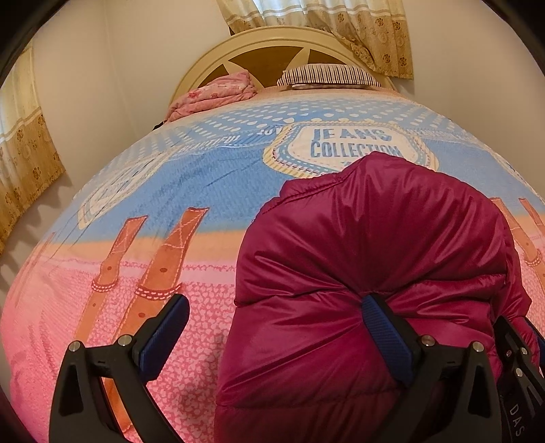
which is nearer, the spot at pixel (390, 136) or the spot at pixel (110, 315) -> spot at pixel (110, 315)
Would you say the spot at pixel (300, 67) lies more than 70 inches from where the camera is? -> Nope.
the spot at pixel (311, 176) further than 20 inches from cam -> Nope.
Kindly provide the distance between the spot at pixel (126, 225) and the spot at pixel (300, 67). Measure in inches. -> 51.9
Is the spot at pixel (354, 222) located more distant from the camera compared to the spot at pixel (126, 225)? -> Nope.
i need the depth for the spot at pixel (302, 251)
Measure in inches. -> 4.0
How long would a straight line from the spot at pixel (302, 251) to the spot at pixel (110, 315) be? Measure in inches. -> 8.2
